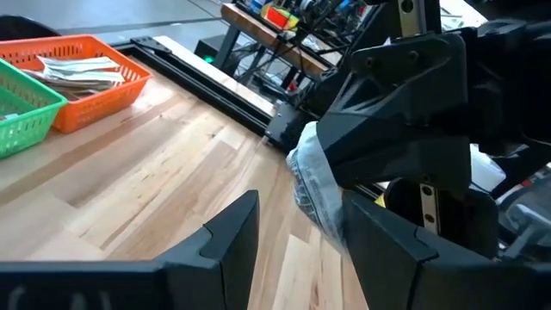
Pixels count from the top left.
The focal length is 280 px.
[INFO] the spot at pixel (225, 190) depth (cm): 39.6
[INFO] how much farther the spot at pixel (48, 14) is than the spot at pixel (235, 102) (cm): 146.3
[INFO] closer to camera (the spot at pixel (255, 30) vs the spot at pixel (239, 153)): spot at pixel (239, 153)
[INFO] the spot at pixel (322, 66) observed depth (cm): 146.5
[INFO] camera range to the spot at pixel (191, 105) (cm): 51.5
